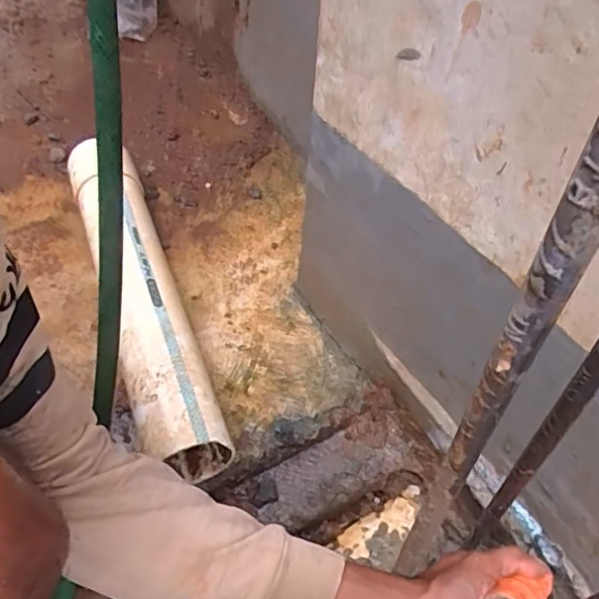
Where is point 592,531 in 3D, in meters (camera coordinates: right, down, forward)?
(0.225, 0.177, 0.424)

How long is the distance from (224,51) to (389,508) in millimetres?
923

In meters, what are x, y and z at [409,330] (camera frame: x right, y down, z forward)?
(0.108, 0.031, 0.544)

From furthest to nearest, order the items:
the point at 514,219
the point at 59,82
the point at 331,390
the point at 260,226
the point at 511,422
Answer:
1. the point at 59,82
2. the point at 260,226
3. the point at 331,390
4. the point at 511,422
5. the point at 514,219

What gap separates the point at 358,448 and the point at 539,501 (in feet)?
0.744

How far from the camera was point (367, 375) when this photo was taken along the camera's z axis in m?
0.664

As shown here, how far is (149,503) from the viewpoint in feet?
1.232

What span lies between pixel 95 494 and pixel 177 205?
23.23 inches

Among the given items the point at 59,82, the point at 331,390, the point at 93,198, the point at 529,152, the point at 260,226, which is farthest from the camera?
the point at 59,82

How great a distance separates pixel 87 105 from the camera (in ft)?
3.466

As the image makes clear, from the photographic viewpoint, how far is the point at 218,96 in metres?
1.088

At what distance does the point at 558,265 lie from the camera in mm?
137

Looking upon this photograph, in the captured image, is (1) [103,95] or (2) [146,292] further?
(2) [146,292]

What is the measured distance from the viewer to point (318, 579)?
1.257ft

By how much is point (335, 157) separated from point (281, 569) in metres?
0.370

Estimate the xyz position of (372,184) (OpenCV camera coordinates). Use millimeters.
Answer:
(68, -106, 514)

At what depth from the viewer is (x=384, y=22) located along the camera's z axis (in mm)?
416

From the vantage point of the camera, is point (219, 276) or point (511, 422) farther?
point (219, 276)

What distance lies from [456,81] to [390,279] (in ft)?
0.672

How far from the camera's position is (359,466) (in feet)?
2.091

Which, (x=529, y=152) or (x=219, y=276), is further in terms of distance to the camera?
(x=219, y=276)

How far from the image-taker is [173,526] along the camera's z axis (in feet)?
1.220

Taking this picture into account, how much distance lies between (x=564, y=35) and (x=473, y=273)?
0.182 meters
